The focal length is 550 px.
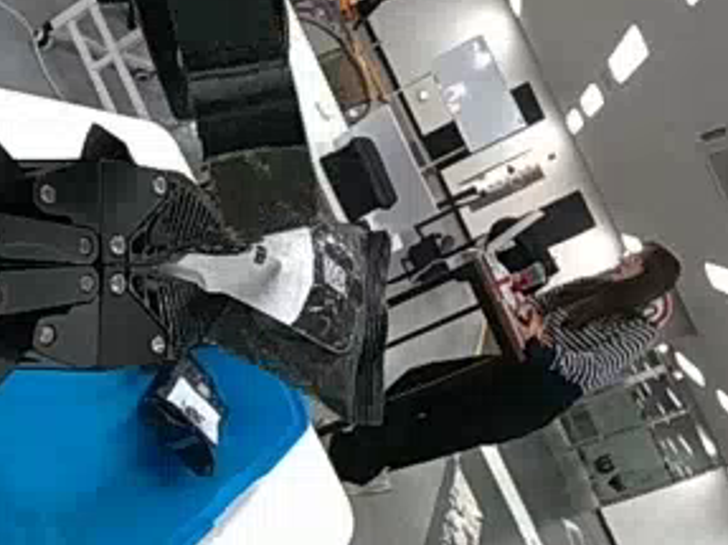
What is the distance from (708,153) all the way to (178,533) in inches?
188.12

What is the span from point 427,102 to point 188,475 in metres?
6.93

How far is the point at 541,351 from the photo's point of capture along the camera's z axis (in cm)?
174.1

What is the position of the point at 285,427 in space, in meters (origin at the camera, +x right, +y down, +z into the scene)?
(-0.078, 0.156, 0.563)

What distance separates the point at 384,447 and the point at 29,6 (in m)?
1.88

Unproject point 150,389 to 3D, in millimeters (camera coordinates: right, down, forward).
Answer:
(-185, 102, 495)

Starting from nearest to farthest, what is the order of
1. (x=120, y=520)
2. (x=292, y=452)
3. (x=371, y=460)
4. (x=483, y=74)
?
1. (x=120, y=520)
2. (x=292, y=452)
3. (x=371, y=460)
4. (x=483, y=74)

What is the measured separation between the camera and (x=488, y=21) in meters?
6.84

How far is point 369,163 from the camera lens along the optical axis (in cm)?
151.9

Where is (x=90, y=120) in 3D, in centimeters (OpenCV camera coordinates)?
(-29.3, -16.4, 60.4)

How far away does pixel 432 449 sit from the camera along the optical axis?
1931 millimetres

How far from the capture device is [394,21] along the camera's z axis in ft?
22.98

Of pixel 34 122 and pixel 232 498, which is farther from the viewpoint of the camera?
pixel 34 122

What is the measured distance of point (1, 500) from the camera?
1.036 ft

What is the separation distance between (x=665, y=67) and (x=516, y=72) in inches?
116.03

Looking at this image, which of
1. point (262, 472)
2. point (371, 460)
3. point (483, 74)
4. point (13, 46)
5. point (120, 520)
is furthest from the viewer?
point (483, 74)

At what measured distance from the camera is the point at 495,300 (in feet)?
5.50

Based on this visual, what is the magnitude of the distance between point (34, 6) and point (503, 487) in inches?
179.26

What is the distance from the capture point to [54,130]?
1.819 feet

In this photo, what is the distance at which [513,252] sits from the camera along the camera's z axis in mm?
2333

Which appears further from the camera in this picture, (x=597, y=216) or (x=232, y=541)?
(x=597, y=216)

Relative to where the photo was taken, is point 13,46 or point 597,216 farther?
point 597,216

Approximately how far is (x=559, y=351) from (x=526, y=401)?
20.2 centimetres
